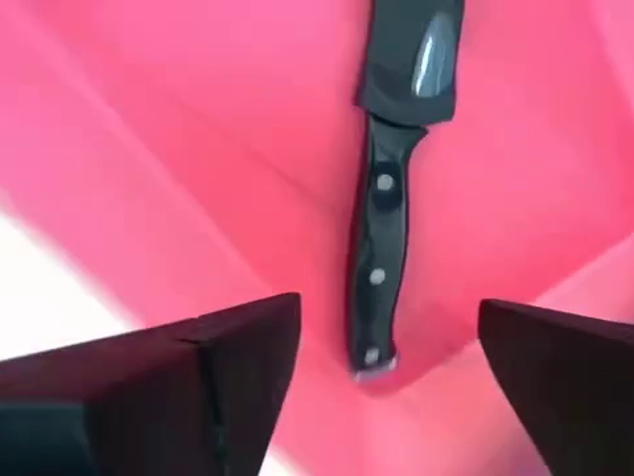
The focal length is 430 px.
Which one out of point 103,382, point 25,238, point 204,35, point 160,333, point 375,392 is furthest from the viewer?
point 375,392

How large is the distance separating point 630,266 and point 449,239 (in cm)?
9.1

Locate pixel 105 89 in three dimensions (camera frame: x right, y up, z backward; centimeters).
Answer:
(-7.3, 5.2, -15.6)

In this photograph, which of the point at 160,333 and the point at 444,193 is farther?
the point at 444,193

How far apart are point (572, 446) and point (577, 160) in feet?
0.458

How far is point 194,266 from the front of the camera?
0.590ft

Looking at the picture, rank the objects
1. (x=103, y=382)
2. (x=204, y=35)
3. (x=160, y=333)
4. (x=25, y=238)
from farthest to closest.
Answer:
(x=25, y=238)
(x=204, y=35)
(x=160, y=333)
(x=103, y=382)

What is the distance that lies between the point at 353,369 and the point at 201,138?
116mm

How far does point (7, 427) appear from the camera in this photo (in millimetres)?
39

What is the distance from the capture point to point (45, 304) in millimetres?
182

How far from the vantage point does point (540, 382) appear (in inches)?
3.18

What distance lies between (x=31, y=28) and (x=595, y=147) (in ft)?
0.704

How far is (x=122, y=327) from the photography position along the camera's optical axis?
0.615 feet

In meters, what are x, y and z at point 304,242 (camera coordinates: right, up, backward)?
(-0.005, -0.002, -0.179)

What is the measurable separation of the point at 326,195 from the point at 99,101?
0.087 meters

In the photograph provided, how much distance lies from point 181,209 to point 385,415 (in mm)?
138

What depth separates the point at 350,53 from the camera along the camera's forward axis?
0.155 meters

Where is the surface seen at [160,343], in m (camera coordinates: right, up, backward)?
(-0.022, -0.015, -0.063)

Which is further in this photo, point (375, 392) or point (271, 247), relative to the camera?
point (375, 392)

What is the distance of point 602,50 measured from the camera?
0.158m

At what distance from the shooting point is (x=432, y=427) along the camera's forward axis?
0.216 meters

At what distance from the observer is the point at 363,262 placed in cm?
16.6
